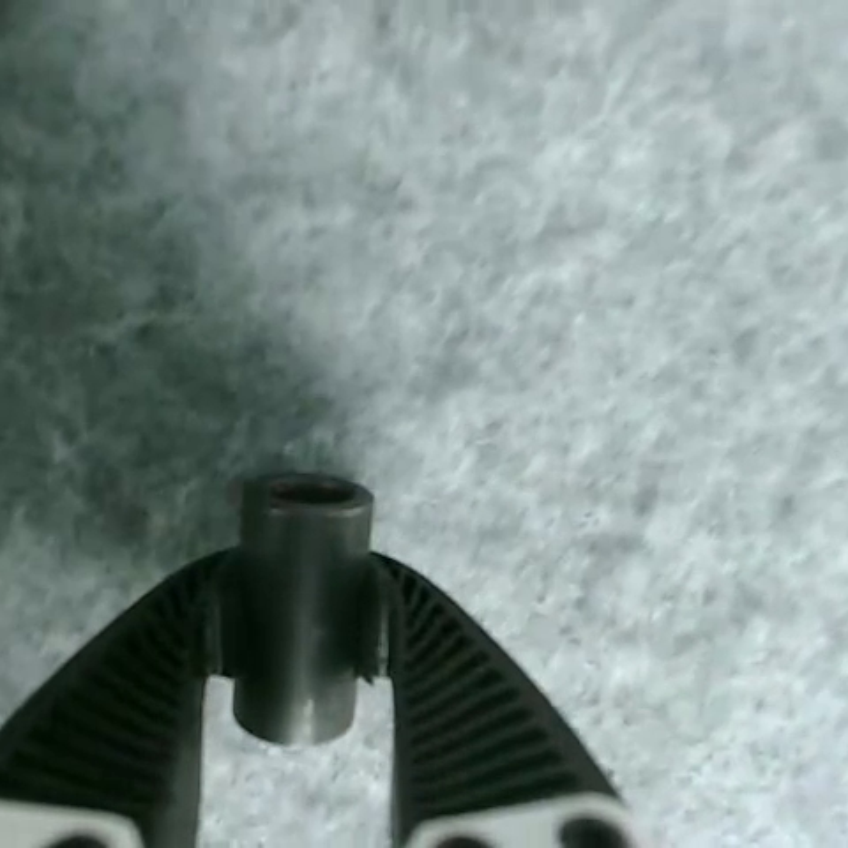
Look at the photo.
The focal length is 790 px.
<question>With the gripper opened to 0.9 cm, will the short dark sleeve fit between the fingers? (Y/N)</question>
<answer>N</answer>
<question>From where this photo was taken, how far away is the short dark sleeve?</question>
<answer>About 10.4 cm from the camera.</answer>
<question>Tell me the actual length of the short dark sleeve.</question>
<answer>close to 3.6 cm</answer>
